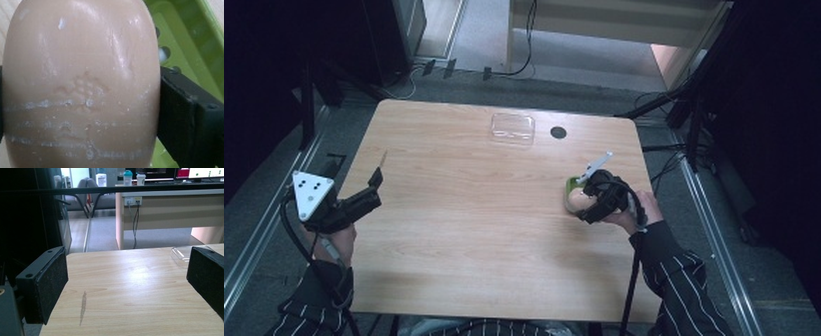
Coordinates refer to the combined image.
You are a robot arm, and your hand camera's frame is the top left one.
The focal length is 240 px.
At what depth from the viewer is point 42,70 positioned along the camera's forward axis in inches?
2.93

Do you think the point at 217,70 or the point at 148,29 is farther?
the point at 217,70

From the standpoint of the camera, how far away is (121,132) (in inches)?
3.23

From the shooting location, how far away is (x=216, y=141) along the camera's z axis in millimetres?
79

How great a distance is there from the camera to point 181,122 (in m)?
0.083

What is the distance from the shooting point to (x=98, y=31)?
0.246ft

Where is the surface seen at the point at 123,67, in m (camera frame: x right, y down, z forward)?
(0.003, -0.005, 0.078)

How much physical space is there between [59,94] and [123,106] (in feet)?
0.068

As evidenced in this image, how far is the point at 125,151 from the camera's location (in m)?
0.084

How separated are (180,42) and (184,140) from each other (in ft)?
0.427

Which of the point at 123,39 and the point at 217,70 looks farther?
the point at 217,70

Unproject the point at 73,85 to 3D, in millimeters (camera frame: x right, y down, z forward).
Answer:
(-12, 1, 75)

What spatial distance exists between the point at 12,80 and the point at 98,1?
0.125 ft

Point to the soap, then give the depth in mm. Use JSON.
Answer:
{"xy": [81, 93], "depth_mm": 76}

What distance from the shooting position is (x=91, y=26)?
0.075m

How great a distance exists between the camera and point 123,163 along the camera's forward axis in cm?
8.5
